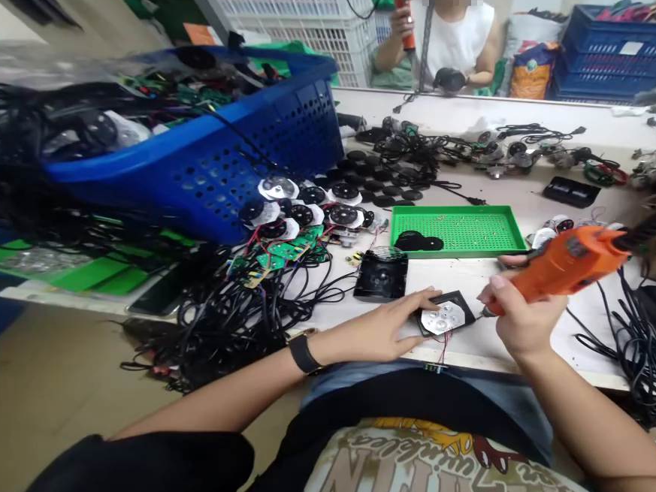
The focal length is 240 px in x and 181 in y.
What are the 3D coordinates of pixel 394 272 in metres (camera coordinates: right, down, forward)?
(0.105, 0.058, 0.401)

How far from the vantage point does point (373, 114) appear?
2.838 feet

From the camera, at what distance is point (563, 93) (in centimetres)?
129.1

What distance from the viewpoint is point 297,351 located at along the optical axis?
29.2 centimetres

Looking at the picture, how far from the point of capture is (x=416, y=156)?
616 millimetres

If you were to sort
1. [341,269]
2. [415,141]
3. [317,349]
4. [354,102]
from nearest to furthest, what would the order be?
[317,349]
[341,269]
[415,141]
[354,102]

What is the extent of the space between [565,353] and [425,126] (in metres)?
0.895

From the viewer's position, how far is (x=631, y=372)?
0.179 m

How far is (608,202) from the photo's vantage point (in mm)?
332

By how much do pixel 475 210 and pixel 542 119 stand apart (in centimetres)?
64.8

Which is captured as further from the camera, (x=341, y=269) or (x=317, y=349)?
(x=341, y=269)

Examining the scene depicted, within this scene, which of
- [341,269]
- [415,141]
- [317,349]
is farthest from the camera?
[415,141]

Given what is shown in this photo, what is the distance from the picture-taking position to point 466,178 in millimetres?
533

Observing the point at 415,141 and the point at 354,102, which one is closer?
the point at 415,141

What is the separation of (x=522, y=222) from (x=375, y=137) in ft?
1.776

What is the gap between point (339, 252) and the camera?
0.483 metres

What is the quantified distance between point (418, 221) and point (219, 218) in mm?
335

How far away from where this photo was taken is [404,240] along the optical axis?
440 mm

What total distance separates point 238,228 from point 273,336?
10.13 inches

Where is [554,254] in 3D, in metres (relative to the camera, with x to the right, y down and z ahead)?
(0.150, 0.007, 0.125)

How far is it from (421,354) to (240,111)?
0.500m

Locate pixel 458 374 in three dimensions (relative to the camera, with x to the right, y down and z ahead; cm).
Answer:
(21.1, 29.7, 36.3)
